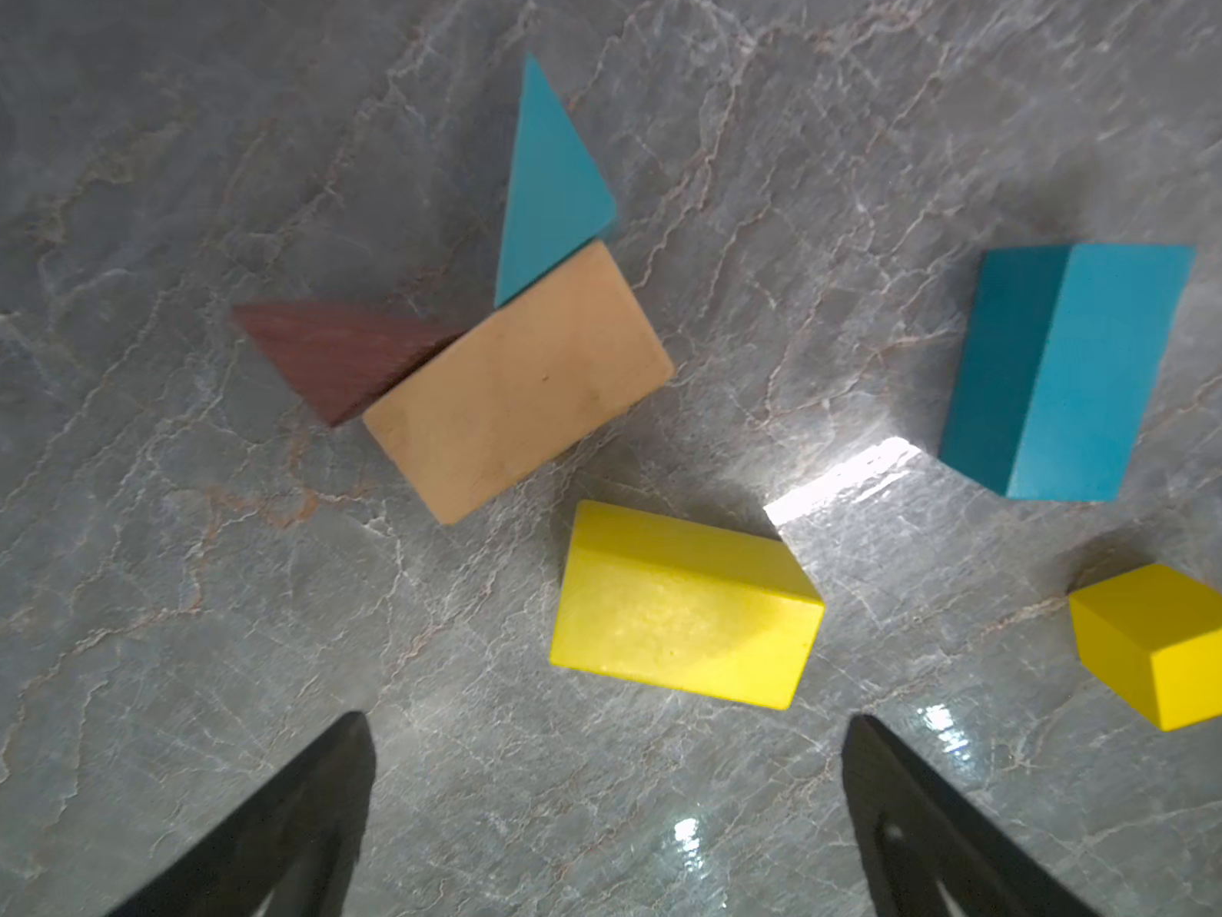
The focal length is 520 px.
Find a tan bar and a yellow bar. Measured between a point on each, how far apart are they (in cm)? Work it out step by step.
Tan bar: pixel (518, 382), depth ≈ 9.9 cm
Yellow bar: pixel (683, 607), depth ≈ 11.2 cm
Gap in the image plane ≈ 5.6 cm
Depth gap = 11.2 - 9.9 = 1.3 cm
Total distance = √(gap in the image plane² + depth gap²) = √(5.6² + 1.3²) = 5.7 cm
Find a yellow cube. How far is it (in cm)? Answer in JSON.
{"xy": [1170, 645], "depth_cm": 12.4}
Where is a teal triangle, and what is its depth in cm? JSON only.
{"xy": [548, 187], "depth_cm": 9.0}
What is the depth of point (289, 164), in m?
0.116
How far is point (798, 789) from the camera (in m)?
0.166
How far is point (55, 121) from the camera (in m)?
0.114
